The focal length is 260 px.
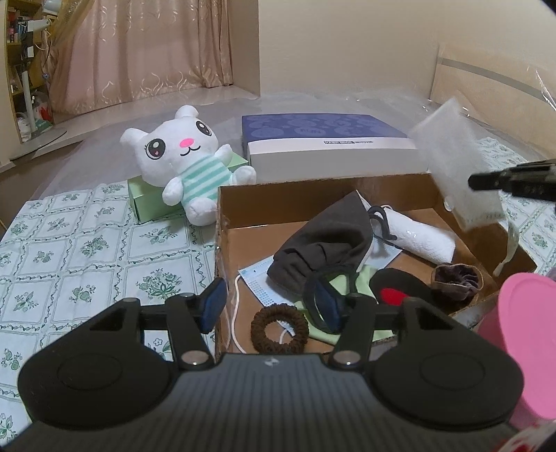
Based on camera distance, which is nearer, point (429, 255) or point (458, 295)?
point (458, 295)

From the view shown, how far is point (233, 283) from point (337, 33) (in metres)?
1.331

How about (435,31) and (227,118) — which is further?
(435,31)

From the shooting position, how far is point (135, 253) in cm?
29.1

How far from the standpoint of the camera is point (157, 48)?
1.369m

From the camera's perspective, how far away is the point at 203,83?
161.0cm

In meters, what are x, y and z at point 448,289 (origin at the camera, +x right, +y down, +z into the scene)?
(0.170, 0.066, 0.200)

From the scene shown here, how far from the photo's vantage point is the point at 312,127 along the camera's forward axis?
0.508m

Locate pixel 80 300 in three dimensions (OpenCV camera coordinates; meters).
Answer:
(-0.215, 0.091, 0.222)

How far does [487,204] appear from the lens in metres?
0.195

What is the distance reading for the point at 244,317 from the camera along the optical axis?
0.737ft

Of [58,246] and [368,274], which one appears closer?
[368,274]

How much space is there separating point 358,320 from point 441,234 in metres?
0.270

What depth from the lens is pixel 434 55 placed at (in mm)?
1230

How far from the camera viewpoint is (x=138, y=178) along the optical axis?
0.360m

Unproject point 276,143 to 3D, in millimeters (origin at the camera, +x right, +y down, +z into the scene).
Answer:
(8, -129, 425)

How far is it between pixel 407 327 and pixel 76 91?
2.112 m

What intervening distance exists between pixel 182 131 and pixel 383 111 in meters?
0.858

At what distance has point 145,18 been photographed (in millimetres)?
1201

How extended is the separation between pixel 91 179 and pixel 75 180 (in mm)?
50

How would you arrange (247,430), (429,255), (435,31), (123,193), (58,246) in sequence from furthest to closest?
(435,31) > (123,193) > (58,246) > (429,255) > (247,430)

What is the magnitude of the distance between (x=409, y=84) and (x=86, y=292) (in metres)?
1.807

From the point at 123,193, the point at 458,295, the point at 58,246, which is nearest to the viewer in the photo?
the point at 458,295
